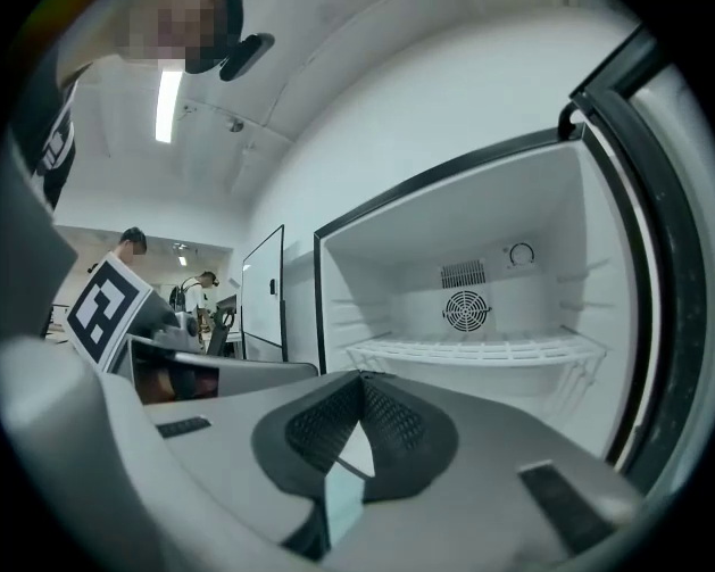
> I'm checking: the spot at pixel (445, 233) further than 0.5 m from the camera?
No
> Please verify whether the lens is less than 1.8 m from the spot at pixel (213, 200).
No
> What is the Euclidean distance between the spot at pixel (308, 156) and the spot at pixel (224, 259)?
Looks like 2.70 m.
> What depth would a depth sensor at the camera report for the spot at pixel (224, 259)?
Maybe 2.88 m.
> Distance from camera: which is greater, the spot at pixel (308, 156) or the spot at pixel (467, 250)?
The more distant is the spot at pixel (308, 156).
